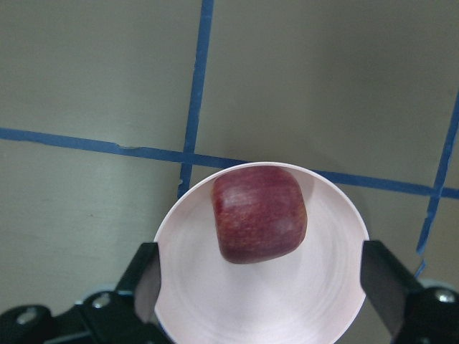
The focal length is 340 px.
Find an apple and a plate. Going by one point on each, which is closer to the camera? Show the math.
Apple: at (260, 214), depth ≈ 22.7 cm
Plate: at (302, 297), depth ≈ 32.5 cm
Comparison: 22.7 < 32.5
Closer to the camera: apple
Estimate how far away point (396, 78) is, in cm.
29.9
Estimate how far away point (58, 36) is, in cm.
27.7
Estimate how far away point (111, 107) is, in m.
0.289
